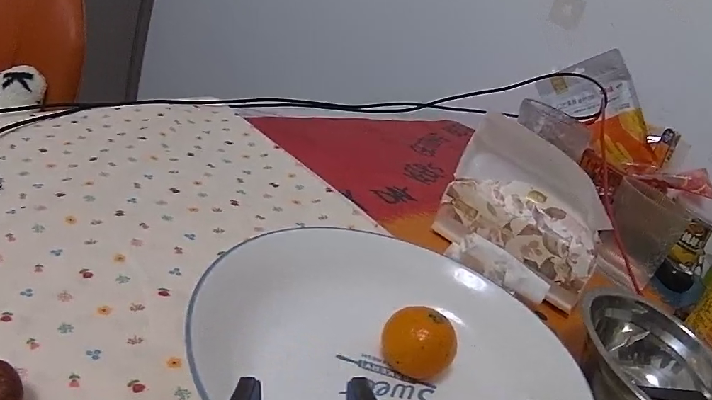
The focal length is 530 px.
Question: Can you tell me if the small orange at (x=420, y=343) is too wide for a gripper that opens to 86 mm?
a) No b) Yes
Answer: a

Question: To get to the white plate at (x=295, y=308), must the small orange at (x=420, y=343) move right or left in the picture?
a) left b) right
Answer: a

